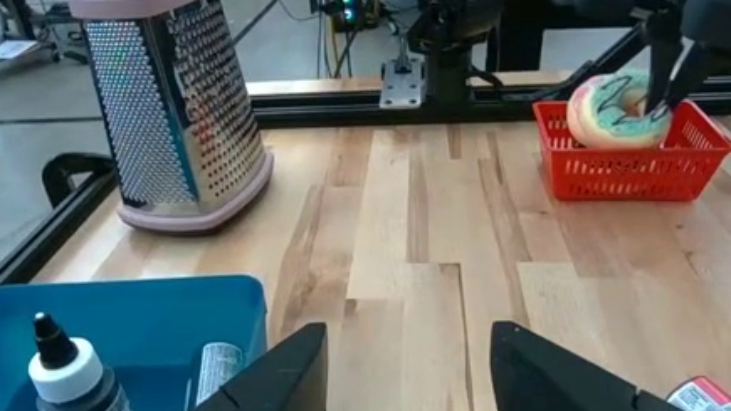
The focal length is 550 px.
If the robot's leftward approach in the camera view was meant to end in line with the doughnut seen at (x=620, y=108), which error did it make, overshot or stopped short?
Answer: Overshot.
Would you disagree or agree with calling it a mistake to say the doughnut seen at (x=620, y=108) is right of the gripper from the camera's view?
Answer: Disagree.
